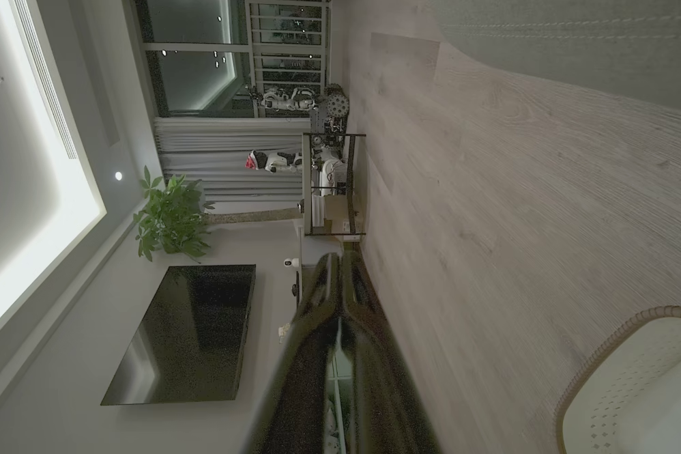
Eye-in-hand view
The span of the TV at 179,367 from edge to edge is 73.5 centimetres.
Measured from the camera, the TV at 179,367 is 200.6 centimetres away.
